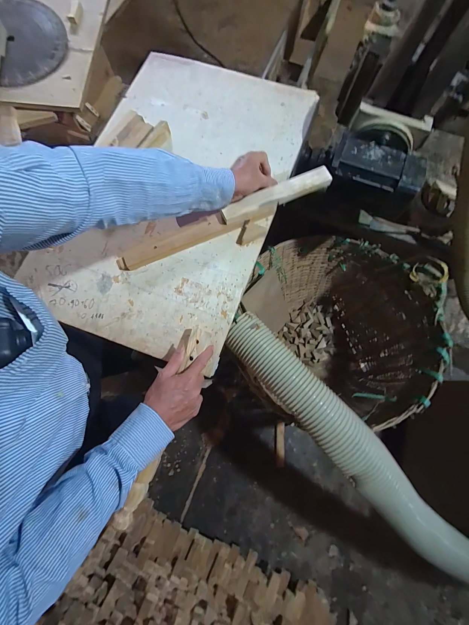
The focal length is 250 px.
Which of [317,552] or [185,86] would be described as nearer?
[185,86]

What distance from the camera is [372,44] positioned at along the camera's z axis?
0.723 m

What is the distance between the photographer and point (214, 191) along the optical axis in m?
0.470

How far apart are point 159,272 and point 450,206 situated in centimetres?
110.0

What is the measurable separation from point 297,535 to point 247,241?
4.729 feet

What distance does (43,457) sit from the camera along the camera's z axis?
403mm

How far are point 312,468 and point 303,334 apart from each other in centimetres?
69.7

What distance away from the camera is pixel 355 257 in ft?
3.693

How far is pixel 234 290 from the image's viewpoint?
0.560 metres

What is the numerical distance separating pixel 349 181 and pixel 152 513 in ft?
4.837

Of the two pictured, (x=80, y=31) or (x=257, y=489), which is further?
(x=257, y=489)

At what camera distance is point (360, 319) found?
1.321m

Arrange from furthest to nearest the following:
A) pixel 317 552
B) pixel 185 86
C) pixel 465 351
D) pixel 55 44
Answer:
pixel 465 351, pixel 317 552, pixel 55 44, pixel 185 86

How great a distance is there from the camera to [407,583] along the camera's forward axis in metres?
1.105

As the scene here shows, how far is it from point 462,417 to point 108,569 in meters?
1.455

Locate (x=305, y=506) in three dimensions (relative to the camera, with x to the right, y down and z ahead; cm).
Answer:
(35.1, 96.5, 122.5)

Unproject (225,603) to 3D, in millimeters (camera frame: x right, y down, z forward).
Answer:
(-36, 1148, 973)

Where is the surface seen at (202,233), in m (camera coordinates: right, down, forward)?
(-0.075, -0.185, 0.577)

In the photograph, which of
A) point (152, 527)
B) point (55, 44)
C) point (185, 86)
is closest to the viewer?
point (185, 86)

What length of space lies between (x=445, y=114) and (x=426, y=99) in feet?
0.800

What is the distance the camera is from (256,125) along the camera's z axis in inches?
26.20

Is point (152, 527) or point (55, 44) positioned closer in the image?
point (55, 44)

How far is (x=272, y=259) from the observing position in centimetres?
111.4
